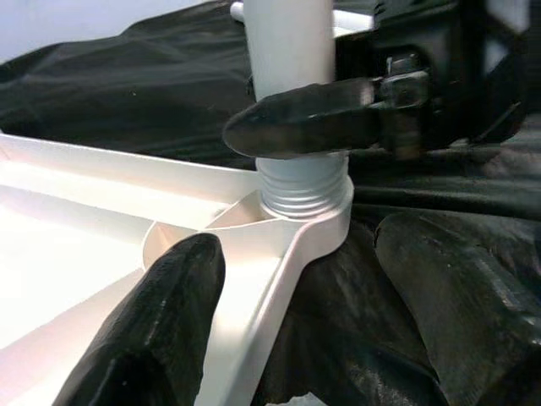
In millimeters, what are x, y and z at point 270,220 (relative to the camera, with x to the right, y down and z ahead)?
(-2, 8, 156)

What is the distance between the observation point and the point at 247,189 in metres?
0.192

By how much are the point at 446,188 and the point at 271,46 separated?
145mm

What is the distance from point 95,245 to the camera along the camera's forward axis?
0.649ft

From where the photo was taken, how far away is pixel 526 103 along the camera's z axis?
10.4 centimetres

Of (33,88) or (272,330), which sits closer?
(272,330)

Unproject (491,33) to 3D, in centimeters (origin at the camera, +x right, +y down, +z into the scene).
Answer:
(6.3, -4.9, 9.8)

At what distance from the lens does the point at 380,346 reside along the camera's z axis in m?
0.146

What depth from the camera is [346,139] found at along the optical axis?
0.111 m

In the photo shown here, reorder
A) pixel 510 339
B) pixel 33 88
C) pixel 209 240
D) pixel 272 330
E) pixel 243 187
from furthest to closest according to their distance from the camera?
pixel 33 88 > pixel 243 187 > pixel 272 330 > pixel 209 240 > pixel 510 339

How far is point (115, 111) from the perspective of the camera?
12.70 inches

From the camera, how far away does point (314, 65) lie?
123 millimetres

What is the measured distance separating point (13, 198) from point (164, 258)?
7.83 inches

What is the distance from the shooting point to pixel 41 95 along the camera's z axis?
0.361 m

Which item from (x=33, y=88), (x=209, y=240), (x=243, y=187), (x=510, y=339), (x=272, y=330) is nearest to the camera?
(x=510, y=339)

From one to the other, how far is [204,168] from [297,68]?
0.309 feet

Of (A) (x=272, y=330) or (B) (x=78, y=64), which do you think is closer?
(A) (x=272, y=330)

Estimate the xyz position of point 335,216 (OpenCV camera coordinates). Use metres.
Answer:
(0.028, 0.007, 0.158)

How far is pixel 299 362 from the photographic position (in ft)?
0.474

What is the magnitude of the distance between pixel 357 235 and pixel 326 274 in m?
0.030

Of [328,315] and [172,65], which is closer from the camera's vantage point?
[328,315]

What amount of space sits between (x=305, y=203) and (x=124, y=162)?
0.140 m

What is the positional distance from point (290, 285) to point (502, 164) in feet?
0.537
